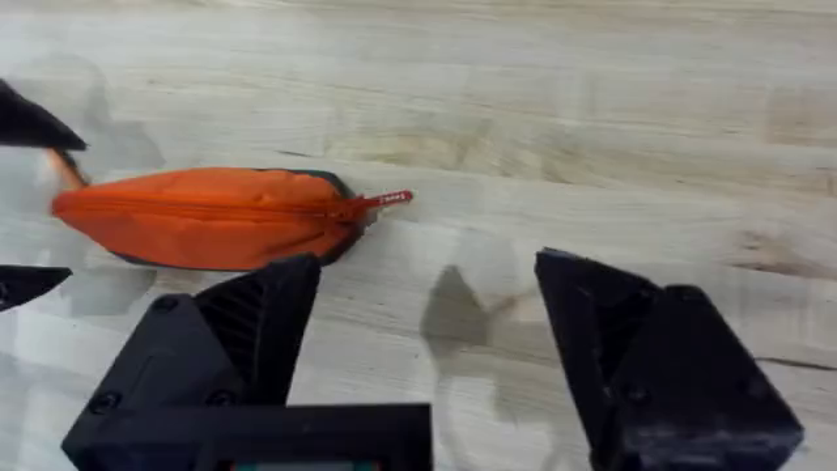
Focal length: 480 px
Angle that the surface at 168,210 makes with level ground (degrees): 16 deg
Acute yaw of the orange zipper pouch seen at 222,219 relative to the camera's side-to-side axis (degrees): 7 deg
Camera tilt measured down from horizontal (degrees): 74 deg
